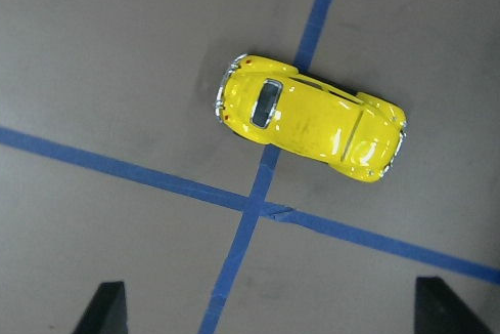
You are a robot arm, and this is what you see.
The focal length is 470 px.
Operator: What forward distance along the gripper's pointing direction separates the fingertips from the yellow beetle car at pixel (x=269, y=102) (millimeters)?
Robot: Approximately 94mm.
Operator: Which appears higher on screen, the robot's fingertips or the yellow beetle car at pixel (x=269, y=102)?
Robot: The yellow beetle car at pixel (x=269, y=102).
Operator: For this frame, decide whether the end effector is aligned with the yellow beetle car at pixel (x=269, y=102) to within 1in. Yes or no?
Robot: No.
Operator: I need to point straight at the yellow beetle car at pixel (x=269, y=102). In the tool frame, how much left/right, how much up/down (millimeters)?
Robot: Right 7mm, up 58mm.
